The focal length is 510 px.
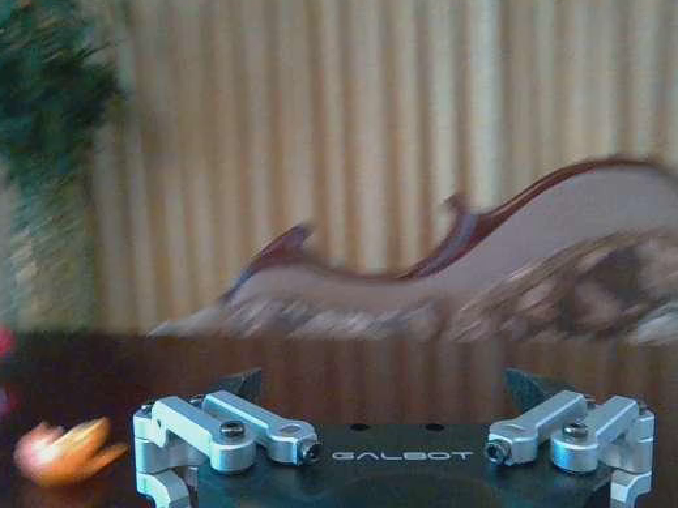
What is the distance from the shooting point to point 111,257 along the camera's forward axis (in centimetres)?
272.4

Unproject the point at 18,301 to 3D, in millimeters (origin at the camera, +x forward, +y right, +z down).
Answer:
(2048, -1258, 187)

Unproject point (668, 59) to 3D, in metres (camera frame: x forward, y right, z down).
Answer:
(1.997, 1.327, -0.785)

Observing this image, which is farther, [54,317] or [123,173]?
[123,173]

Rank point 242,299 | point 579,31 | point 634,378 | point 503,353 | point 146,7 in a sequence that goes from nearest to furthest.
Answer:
point 634,378
point 503,353
point 242,299
point 579,31
point 146,7

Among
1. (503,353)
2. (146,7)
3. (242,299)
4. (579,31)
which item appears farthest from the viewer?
(146,7)

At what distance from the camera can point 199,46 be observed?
2485 millimetres

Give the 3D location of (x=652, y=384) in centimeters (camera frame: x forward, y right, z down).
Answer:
(43.4, 27.6, 11.5)

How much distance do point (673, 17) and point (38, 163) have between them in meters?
2.539

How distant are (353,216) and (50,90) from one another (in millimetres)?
1289

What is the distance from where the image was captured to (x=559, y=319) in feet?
4.572

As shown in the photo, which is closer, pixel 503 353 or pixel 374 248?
pixel 503 353

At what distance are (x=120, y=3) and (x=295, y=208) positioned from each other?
1.337 meters

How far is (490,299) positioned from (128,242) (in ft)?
6.440

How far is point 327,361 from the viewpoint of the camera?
54.4cm

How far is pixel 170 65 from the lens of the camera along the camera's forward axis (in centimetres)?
253.2

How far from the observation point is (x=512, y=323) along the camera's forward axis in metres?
1.430

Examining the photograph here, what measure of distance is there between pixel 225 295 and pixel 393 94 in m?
1.142

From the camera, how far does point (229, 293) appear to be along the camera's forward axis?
6.393 ft

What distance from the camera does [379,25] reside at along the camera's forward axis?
2.255 m

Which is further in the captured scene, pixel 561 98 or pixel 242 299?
pixel 561 98

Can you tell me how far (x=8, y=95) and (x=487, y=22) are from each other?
1851mm

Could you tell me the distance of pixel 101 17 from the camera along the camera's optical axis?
2572 millimetres
